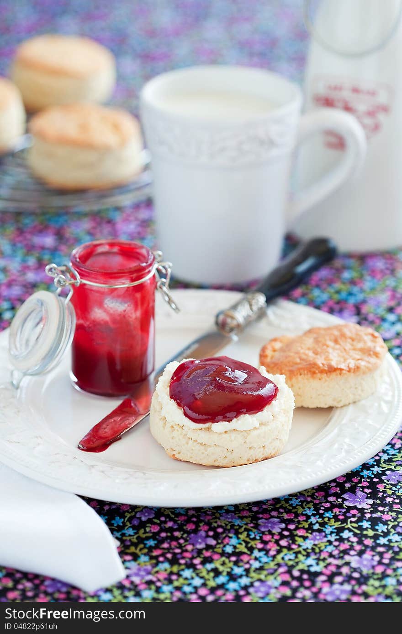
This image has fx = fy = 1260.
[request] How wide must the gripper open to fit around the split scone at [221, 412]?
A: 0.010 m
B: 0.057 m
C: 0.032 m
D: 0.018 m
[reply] B
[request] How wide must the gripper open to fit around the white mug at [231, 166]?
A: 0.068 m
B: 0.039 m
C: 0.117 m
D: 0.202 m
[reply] C
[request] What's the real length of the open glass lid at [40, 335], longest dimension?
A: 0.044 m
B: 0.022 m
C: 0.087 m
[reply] A
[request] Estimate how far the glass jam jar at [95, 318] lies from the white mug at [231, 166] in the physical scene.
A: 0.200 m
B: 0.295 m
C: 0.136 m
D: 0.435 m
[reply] C
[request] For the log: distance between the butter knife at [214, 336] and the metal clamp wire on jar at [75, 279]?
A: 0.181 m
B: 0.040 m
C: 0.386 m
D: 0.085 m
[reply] D
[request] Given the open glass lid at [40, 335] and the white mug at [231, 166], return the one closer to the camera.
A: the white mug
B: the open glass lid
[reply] B
